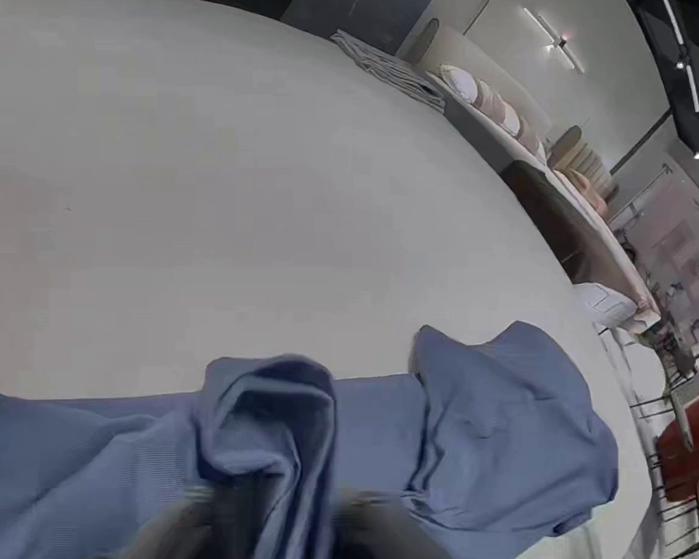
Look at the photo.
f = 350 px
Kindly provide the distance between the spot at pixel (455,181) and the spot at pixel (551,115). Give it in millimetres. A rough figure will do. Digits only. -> 3945
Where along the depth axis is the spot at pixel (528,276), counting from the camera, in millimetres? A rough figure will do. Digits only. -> 485
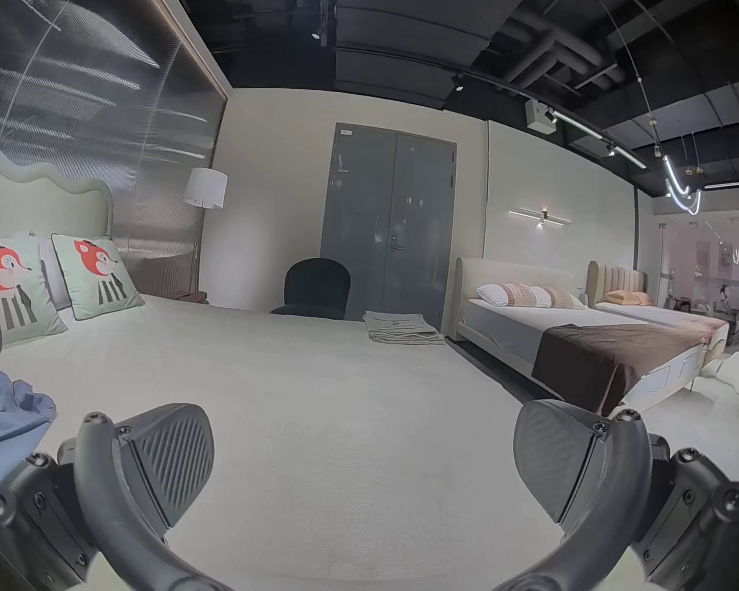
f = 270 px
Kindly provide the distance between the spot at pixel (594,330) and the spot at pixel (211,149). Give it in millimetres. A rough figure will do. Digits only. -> 3907
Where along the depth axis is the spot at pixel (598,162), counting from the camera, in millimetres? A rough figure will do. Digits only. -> 3167
